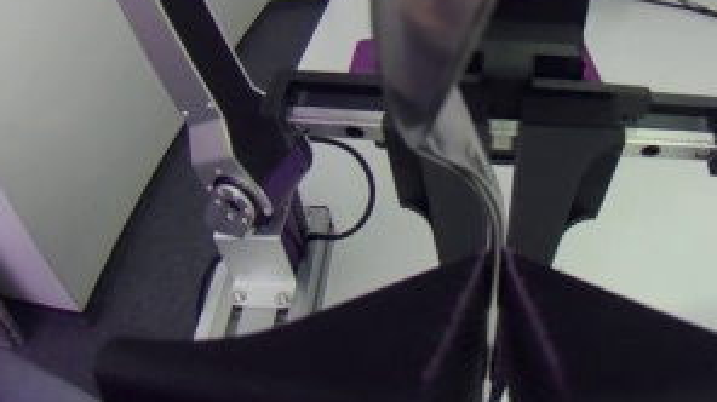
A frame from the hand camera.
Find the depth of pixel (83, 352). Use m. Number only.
1.35
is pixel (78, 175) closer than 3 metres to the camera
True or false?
True.
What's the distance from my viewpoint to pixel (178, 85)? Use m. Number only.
0.36
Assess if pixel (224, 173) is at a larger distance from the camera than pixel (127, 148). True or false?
False.
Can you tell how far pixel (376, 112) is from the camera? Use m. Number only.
0.18
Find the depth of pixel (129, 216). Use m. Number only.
1.73
